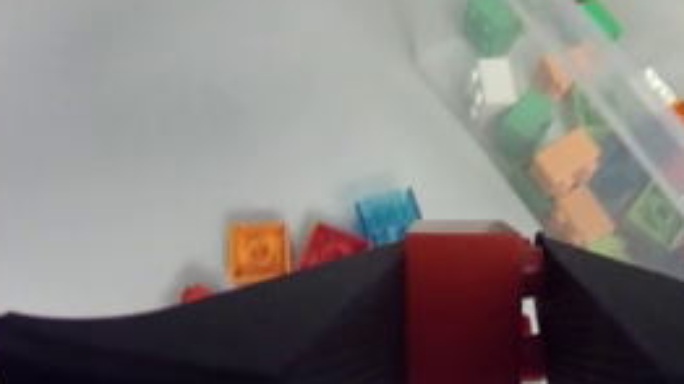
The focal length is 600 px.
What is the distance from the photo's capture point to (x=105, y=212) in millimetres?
347

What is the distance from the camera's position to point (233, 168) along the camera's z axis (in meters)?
0.358

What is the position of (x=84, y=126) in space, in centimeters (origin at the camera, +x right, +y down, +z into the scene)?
(-17.4, -3.6, 37.1)

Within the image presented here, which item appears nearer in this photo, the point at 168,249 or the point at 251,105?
the point at 168,249

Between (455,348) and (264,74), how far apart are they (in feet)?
1.037

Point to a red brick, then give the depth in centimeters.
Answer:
(468, 340), 9.1 centimeters

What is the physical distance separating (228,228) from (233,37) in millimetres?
147

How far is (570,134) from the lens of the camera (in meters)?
0.242

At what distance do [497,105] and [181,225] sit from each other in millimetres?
193

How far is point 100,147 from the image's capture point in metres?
0.365

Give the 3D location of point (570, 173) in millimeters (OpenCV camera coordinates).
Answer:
(106, -7, 264)

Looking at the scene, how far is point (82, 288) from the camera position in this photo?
1.078 ft

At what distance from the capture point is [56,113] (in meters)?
0.376

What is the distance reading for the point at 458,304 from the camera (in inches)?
3.57

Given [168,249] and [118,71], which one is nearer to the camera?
[168,249]

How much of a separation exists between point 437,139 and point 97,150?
0.219 m

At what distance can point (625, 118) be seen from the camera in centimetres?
17.5

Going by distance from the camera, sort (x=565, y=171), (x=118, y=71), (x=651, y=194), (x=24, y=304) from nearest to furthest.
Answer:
1. (x=651, y=194)
2. (x=565, y=171)
3. (x=24, y=304)
4. (x=118, y=71)
